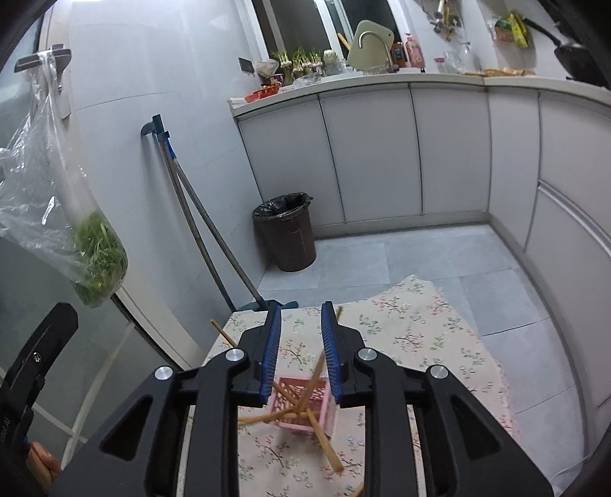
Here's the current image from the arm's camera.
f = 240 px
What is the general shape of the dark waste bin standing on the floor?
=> The bin is roughly cylindrical and slightly wider at the top.
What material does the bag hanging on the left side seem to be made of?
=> The bag seems to be made of thin, transparent plastic.
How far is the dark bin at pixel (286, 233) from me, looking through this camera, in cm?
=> That's 98.8 centimetres.
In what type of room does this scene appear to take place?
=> The scene appears to take place in a kitchen.
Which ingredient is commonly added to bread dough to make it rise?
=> Yeast
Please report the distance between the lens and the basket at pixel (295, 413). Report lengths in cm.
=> Roughly 25.6 centimetres.
